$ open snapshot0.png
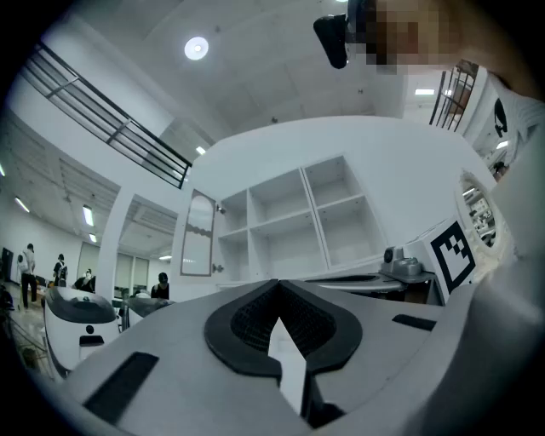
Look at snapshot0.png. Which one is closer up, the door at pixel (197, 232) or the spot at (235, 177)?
The door at pixel (197, 232).
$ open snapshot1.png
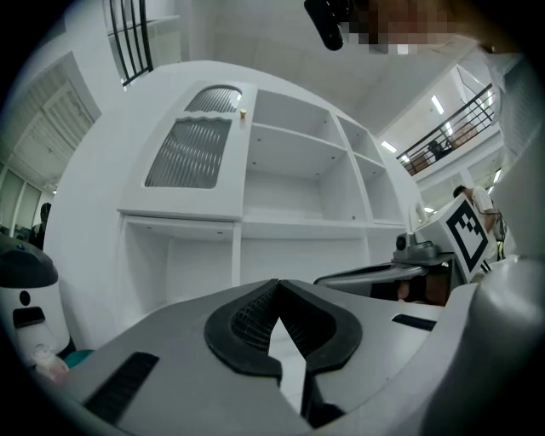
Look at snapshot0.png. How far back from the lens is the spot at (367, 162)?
860mm.
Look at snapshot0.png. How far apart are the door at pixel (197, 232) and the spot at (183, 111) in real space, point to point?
3532mm.
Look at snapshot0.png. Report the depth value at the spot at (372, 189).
778mm.
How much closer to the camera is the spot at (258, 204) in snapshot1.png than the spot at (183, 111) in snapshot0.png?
1657mm.
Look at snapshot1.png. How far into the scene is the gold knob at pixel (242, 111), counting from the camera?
314mm.
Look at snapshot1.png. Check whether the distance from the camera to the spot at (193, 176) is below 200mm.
No.
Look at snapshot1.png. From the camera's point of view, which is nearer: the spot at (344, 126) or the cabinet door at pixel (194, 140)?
The cabinet door at pixel (194, 140).
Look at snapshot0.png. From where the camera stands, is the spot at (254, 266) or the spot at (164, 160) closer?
The spot at (254, 266).
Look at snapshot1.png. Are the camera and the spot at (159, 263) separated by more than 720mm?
No.
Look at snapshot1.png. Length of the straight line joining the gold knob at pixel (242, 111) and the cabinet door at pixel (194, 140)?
163mm.
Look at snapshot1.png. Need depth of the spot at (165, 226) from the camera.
230mm.
